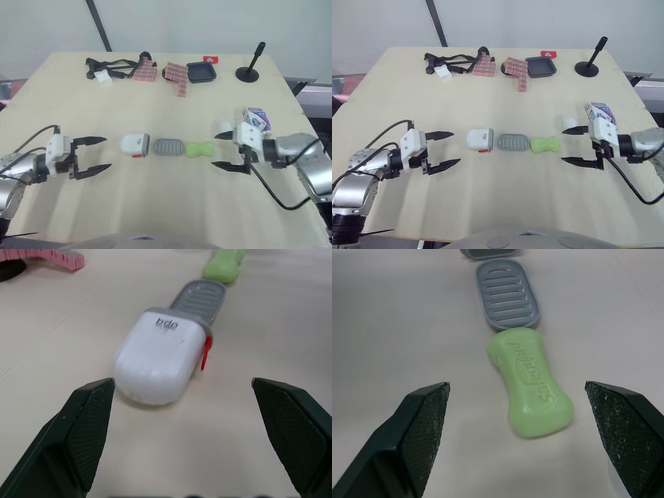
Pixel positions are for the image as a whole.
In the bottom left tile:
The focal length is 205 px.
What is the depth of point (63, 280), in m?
0.327
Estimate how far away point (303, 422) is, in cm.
6.5
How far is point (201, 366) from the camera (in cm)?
17.9
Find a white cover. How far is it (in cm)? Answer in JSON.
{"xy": [158, 358], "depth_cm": 15.7}
